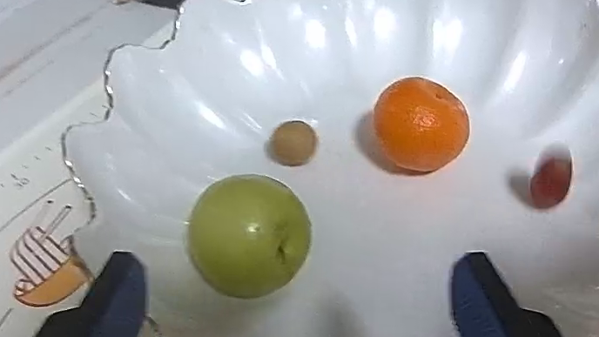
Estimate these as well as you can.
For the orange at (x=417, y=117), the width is 0.047 metres.
